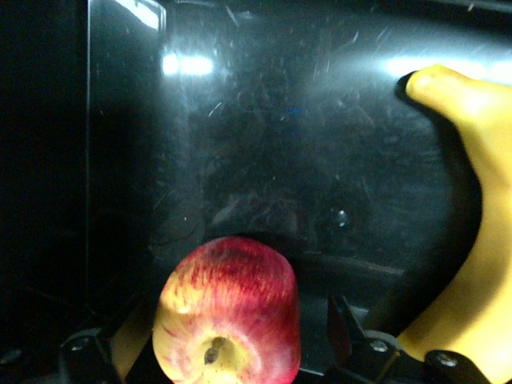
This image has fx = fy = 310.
<question>left or right of the gripper, the banana?</question>
<answer>Right</answer>
<question>What lateral offset separates the streaked apple from the gripper's fingertips?</question>
<answer>Left 0.2 cm</answer>
<question>Report the depth value at the streaked apple.</question>
<answer>12.2 cm</answer>
